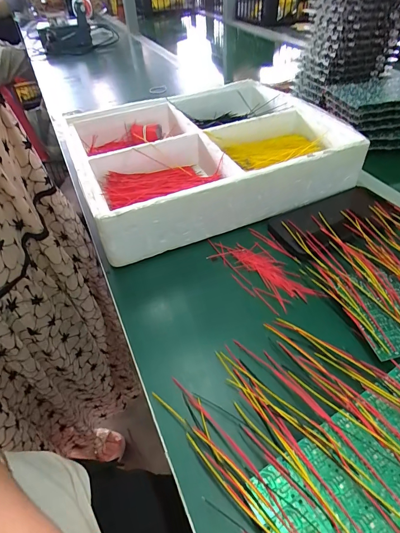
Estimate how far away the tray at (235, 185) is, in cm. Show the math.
Edges: (92, 228), (364, 137)
True size ≈ 44.4 cm
Apparent size = √((364 - 92)² + (228 - 137)²) = 287 px
Focal length ≈ 340 px
Depth = focal length · true size / apparent size = 340 · 44.4 / 287 = 52.6 cm
